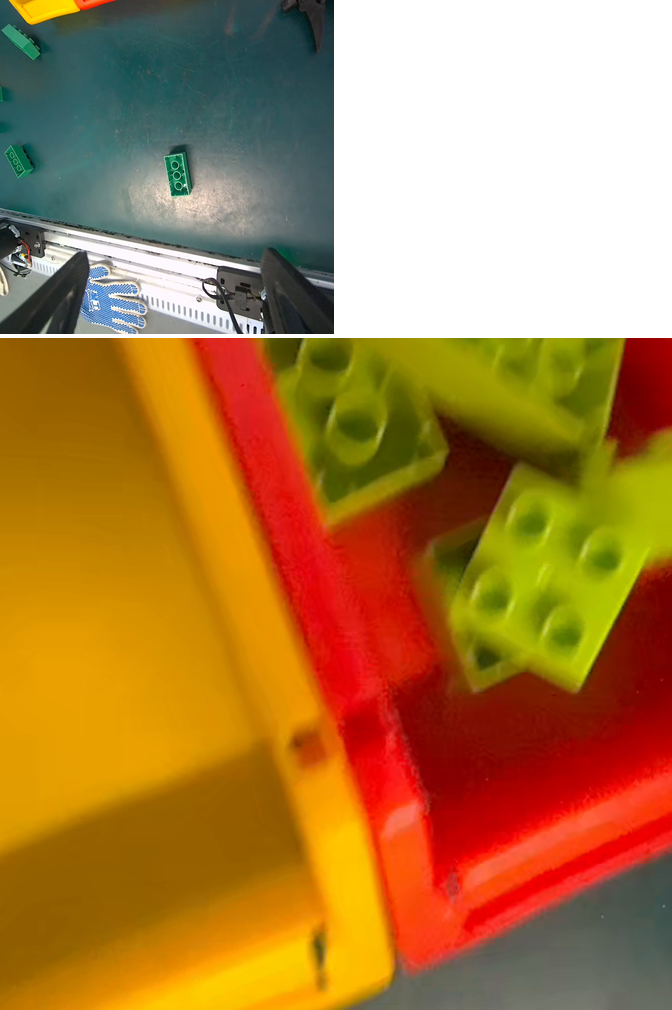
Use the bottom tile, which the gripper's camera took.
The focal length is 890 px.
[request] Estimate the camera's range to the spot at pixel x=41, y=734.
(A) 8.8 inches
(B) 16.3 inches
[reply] A
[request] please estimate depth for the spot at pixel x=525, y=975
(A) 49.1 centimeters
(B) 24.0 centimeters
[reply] B
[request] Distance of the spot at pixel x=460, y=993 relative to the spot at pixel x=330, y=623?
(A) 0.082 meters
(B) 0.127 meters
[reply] B
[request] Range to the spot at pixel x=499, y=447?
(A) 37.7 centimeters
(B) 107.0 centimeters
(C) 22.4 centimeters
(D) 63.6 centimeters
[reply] C
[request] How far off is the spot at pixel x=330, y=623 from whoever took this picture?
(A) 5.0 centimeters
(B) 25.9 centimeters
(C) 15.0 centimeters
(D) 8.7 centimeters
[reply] C
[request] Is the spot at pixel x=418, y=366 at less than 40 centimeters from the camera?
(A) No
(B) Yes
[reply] B
